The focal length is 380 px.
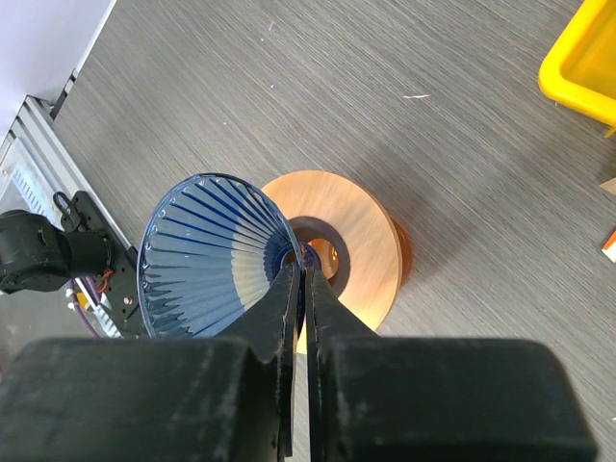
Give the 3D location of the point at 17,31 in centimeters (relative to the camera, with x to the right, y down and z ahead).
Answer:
(-42.0, -28.7, 53.8)

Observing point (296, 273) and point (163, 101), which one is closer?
point (296, 273)

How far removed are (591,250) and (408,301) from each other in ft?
0.50

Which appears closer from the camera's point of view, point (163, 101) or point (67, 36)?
point (163, 101)

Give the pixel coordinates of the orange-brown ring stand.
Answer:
(356, 232)

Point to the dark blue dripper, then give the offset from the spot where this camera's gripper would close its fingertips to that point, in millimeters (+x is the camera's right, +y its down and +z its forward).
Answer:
[207,252], offset (-49, -7, 42)

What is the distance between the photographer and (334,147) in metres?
0.39

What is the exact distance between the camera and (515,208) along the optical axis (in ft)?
1.04

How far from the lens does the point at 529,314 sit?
31.3 centimetres

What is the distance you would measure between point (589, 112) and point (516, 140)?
2.79 inches

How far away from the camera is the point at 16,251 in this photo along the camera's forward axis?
406mm

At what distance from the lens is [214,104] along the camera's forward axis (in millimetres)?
451

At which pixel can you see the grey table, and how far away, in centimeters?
(290, 87), 40.7 centimeters

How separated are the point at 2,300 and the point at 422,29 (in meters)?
0.79

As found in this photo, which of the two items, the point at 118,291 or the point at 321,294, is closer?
the point at 321,294

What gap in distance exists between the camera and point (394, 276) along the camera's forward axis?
0.722 feet

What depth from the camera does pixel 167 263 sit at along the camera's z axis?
18.3 centimetres

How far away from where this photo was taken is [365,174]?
0.37m

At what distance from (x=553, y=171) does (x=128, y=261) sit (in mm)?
498

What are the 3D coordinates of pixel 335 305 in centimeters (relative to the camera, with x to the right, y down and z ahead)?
(0.7, 2.0, 10.1)
